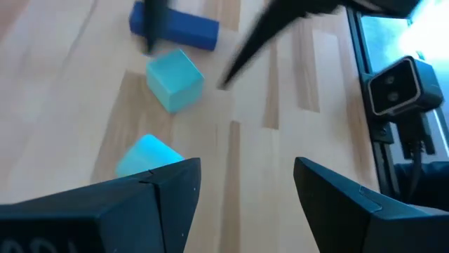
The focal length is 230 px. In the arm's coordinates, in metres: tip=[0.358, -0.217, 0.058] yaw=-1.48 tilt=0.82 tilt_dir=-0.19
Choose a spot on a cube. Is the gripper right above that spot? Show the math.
Cube: pixel (176, 78)
Spot straight below the gripper: (214, 191)
Error right in the picture ≈ -0.037 m
Error up in the picture ≈ 0.075 m
Picture right, in the arm's axes = (cos(yaw), sin(yaw)) = (cos(-1.48), sin(-1.48)) = (0.091, -0.996)
Picture up, in the arm's axes = (-sin(yaw), cos(yaw)) = (0.996, 0.091)
Move = error right · picture right + error up · picture up = -0.037 · (0.091, -0.996) + 0.075 · (0.996, 0.091) = (0.071, 0.044) m
Goal = tip + move = (0.358, -0.217) + (0.071, 0.044) = (0.429, -0.173) m
Length of the move = √(0.071² + 0.044²) = 0.084 m
Lined up (within 0.02 m)? 0.084 ≥ 0.02, so no
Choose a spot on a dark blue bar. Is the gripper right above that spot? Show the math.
Dark blue bar: pixel (182, 27)
Spot straight below the gripper: (214, 191)
Error right in the picture ≈ -0.038 m
Error up in the picture ≈ 0.139 m
Picture right, in the arm's axes = (cos(yaw), sin(yaw)) = (cos(-1.48), sin(-1.48)) = (0.091, -0.996)
Picture up, in the arm's axes = (-sin(yaw), cos(yaw)) = (0.996, 0.091)
Move = error right · picture right + error up · picture up = -0.038 · (0.091, -0.996) + 0.139 · (0.996, 0.091) = (0.135, 0.050) m
Goal = tip + move = (0.358, -0.217) + (0.135, 0.050) = (0.493, -0.167) m
Length of the move = √(0.135² + 0.050²) = 0.144 m
Lined up (within 0.02 m)? 0.144 ≥ 0.02, so no
